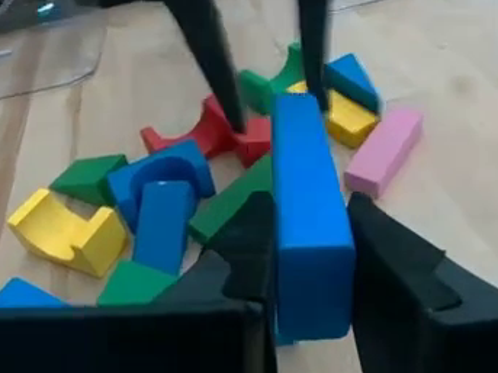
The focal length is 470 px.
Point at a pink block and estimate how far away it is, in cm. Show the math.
Pixel: (381, 156)
Edges: (367, 138), (403, 163)
Size in the image = √((403 − 367)² + (163 − 138)²) = 44 px
Actual size ≈ 2.8 cm
Depth = focal length × actual size ÷ size in the image = 470 × 2.8 ÷ 44 = 29.9 cm
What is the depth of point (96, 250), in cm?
26.5
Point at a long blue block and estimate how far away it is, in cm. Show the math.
Pixel: (169, 206)
Edges: (139, 220), (184, 229)
Size in the image = √((184 − 139)² + (229 − 220)²) = 46 px
Actual size ≈ 2.8 cm
Depth = focal length × actual size ÷ size in the image = 470 × 2.8 ÷ 46 = 28.6 cm
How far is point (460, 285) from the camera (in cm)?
6.5
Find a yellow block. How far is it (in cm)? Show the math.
Pixel: (77, 243)
Edges: (15, 211), (122, 249)
Size in the image = √((122 − 15)² + (249 − 211)²) = 114 px
Actual size ≈ 6.7 cm
Depth = focal length × actual size ÷ size in the image = 470 × 6.7 ÷ 114 = 27.6 cm
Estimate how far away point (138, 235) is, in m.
0.277
